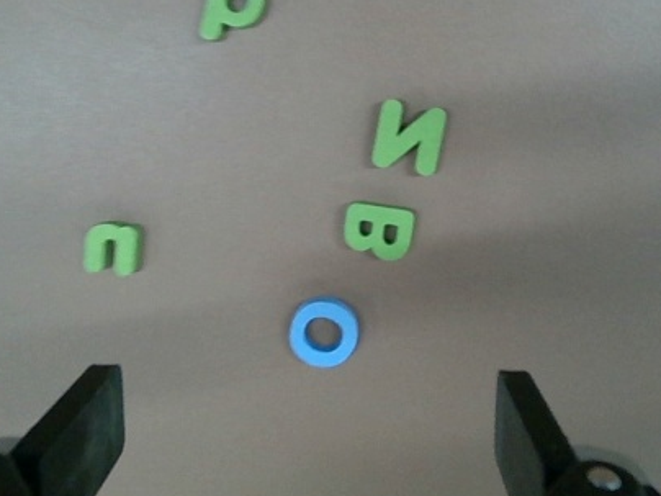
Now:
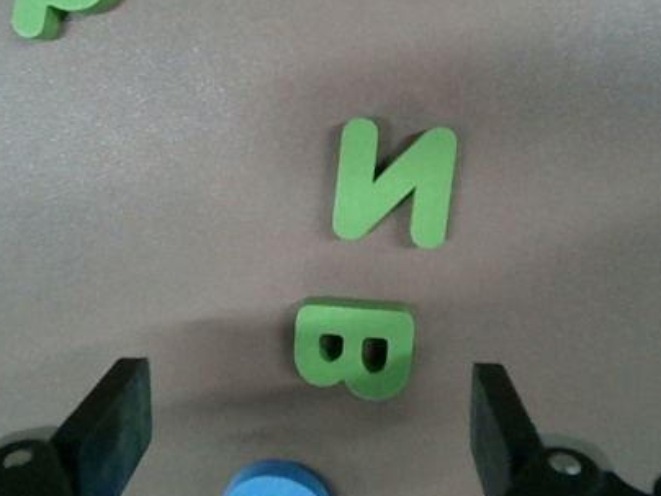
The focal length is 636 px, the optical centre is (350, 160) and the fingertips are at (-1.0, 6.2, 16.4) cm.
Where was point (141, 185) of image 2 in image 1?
[261, 128]
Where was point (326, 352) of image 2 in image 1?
[362, 231]
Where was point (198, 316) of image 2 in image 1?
[288, 206]
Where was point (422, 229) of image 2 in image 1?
[422, 165]
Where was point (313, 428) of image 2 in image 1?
[351, 275]
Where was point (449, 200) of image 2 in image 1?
[439, 150]
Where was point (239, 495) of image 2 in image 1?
[305, 312]
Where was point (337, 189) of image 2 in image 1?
[376, 139]
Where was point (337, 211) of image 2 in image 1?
[375, 152]
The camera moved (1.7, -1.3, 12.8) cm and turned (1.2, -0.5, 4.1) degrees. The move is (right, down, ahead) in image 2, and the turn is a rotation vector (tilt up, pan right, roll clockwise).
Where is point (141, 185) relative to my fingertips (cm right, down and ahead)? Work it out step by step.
Same point in image 1: (261, 128)
Lens distortion: small
Corrected for the turn = (261, 128) rotated by (-1.2, 0.5, -4.1) degrees = (265, 148)
Shift in x = 265 - 141 = 124 px
Pixels from centre = 265 - 350 = -85 px
Depth = (focal length × move right - pixels from centre × move ahead) / shift = (636 × 1.7 - (-85) × 12.8) / 124 = (1081.2 - (-1088)) / 124 = 2169.2 / 124 = 17.5 cm
Right of the camera = (x - centre x) × depth / focal length = (141 - 350) × 17.5 / 636 = -5.8 cm
Down from the camera = (y - centre y) × depth / focal length = (185 - 160) × 17.5 / 636 = 0.7 cm
From the fingertips = (right, down, depth) - fingertips = (-5.8, 0.7, 17.5) - (-1.0, 6.2, 16.4) = (-4.8, -5.5, 1.1) cm
Would closing now pinch that exact spot? no
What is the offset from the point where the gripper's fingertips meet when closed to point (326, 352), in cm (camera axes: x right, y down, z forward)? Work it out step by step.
Same point in image 1: (362, 231)
Lens distortion: small
Corrected for the turn = (362, 231) rotated by (-1.2, 0.5, -4.1) degrees = (373, 243)
Shift in y = 243 - 352 = -109 px
Pixels from centre = 243 - 160 = 83 px
Depth = (focal length × move down - pixels from centre × move ahead) / shift = (636 × (-1.3) - 83 × 12.8) / (-109) = (-826.8 - 1062.4) / (-109) = -1889.2 / (-109) = 17.3 cm
Right of the camera = (x - centre x) × depth / focal length = (326 - 350) × 17.3 / 636 = -0.7 cm
Down from the camera = (y - centre y) × depth / focal length = (352 - 160) × 17.3 / 636 = 5.2 cm
From the fingertips = (right, down, depth) - fingertips = (-0.7, 5.2, 17.3) - (-1.0, 6.2, 16.4) = (0.3, -1.0, 0.9) cm
Would closing now pinch that exact spot? maybe
